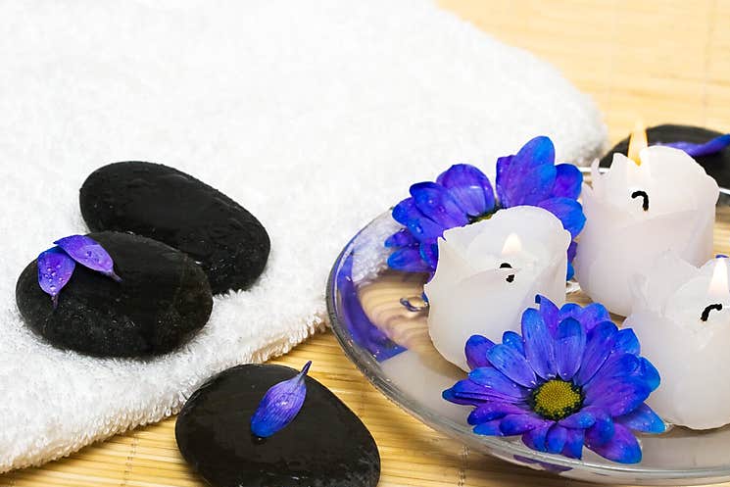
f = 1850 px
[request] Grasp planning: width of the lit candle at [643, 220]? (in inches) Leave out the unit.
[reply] 1.8
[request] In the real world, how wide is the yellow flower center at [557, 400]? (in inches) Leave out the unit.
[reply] 0.6
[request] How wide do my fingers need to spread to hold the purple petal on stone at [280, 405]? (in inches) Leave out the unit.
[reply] 0.4
